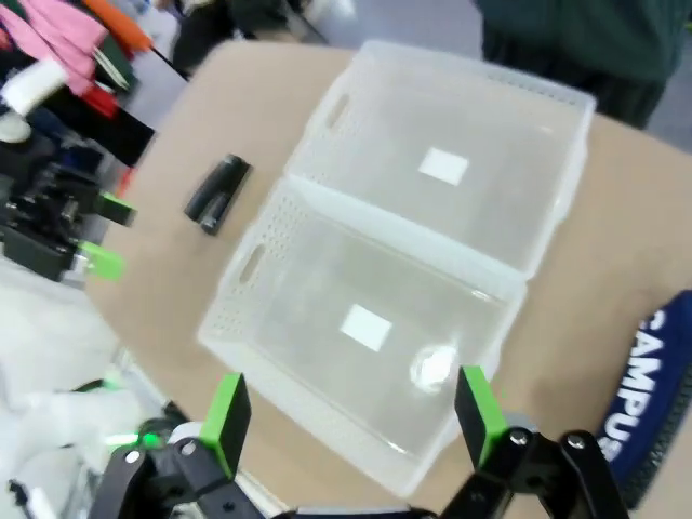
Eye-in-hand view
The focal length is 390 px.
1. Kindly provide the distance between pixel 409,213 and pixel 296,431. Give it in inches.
11.3in
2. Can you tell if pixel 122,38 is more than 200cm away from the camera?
No
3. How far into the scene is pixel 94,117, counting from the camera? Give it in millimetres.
1305mm
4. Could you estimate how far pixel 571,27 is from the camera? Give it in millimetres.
369mm
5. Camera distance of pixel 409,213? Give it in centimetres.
44.5cm
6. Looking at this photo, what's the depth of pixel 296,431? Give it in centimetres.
43.0cm
